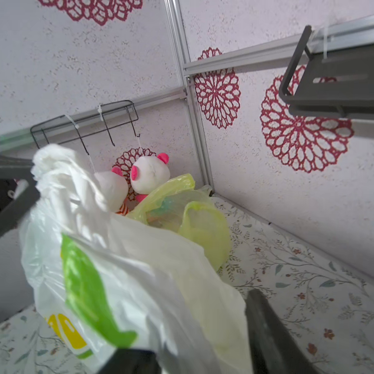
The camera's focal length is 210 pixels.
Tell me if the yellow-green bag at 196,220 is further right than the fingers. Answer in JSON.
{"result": false}
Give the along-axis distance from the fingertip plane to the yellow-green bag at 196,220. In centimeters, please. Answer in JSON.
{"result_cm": 26.5}
